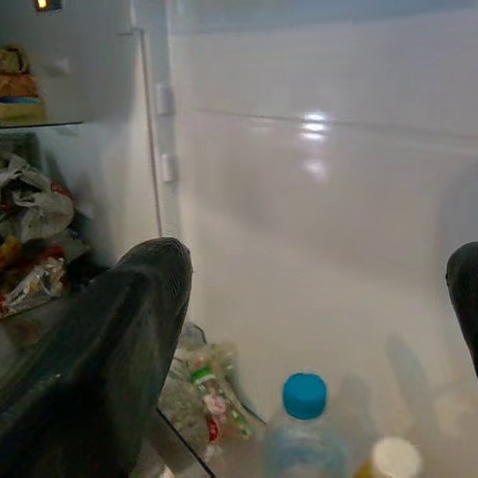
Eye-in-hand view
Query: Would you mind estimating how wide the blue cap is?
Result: 3.0cm
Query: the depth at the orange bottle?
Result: 23.8cm
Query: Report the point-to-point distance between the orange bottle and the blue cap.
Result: 6.4cm
